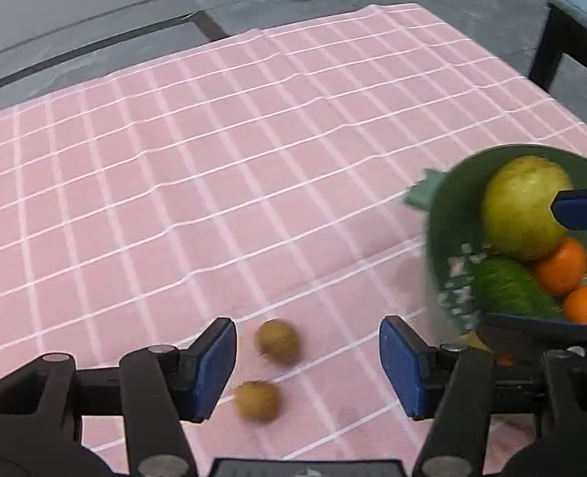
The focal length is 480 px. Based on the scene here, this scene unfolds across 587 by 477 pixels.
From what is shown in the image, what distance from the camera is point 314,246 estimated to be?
34.8 centimetres

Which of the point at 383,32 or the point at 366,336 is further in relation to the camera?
the point at 383,32

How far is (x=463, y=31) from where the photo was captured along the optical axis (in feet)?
4.632

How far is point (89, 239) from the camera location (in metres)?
0.349

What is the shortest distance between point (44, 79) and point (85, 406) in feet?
4.595

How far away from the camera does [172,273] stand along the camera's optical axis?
0.332m

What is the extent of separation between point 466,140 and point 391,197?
0.112 metres

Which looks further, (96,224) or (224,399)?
(96,224)

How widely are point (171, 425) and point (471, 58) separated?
1.825ft

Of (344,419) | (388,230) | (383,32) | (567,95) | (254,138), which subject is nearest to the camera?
(344,419)

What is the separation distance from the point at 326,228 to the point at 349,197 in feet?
0.121

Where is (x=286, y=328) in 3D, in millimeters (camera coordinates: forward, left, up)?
(285, 4, -54)

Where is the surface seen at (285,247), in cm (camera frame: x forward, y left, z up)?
(34.7, 0.6, -0.6)

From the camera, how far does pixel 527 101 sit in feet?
1.545

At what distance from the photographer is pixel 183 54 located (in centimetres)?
51.0

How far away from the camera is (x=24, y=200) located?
373 millimetres

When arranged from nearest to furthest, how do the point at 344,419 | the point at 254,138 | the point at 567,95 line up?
the point at 344,419 → the point at 254,138 → the point at 567,95

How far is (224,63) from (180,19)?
3.508 feet

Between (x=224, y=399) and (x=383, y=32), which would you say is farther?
(x=383, y=32)

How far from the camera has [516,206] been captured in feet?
0.887

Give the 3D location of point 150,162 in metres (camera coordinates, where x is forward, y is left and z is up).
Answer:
(0.401, 0.124, 0.064)

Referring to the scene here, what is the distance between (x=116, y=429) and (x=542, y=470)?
0.867ft

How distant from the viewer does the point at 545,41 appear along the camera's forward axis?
640mm
